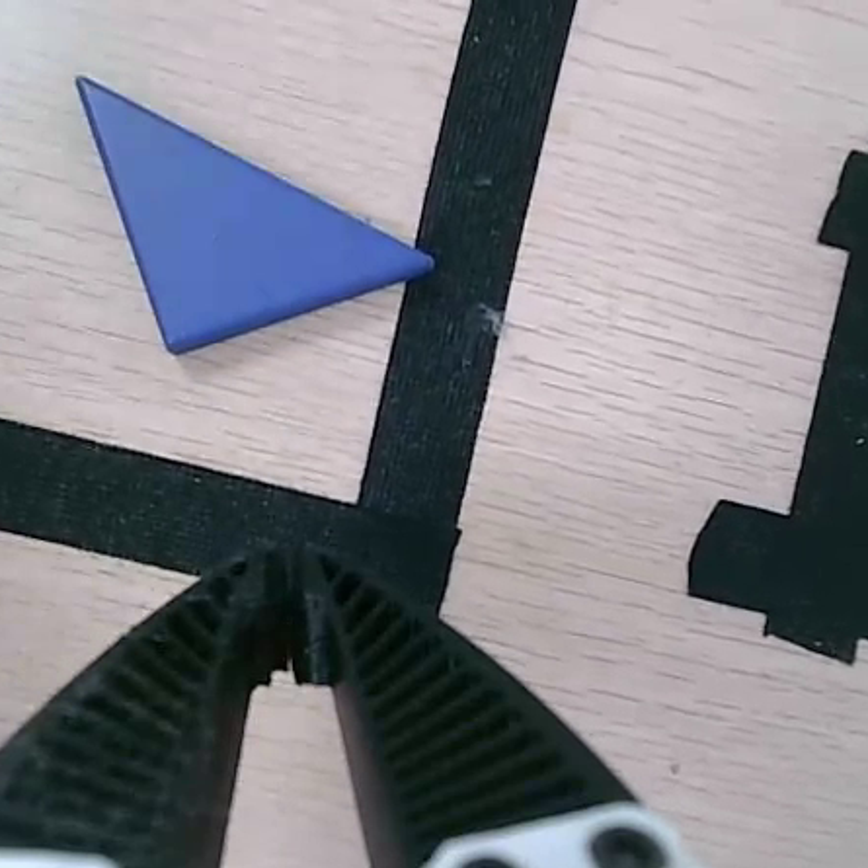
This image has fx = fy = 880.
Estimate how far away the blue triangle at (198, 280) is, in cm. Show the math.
Actual size ≈ 3.3 cm
Endpoints: (165, 345), (258, 166)
Apparent size = √((258 − 165)² + (345 − 166)²) = 202 px
Distance from the camera = focal length × actual size ÷ apparent size = 880 × 3.3 ÷ 202 = 14.4 cm
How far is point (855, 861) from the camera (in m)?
0.166
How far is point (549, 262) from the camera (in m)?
0.160
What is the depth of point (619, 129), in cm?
16.2
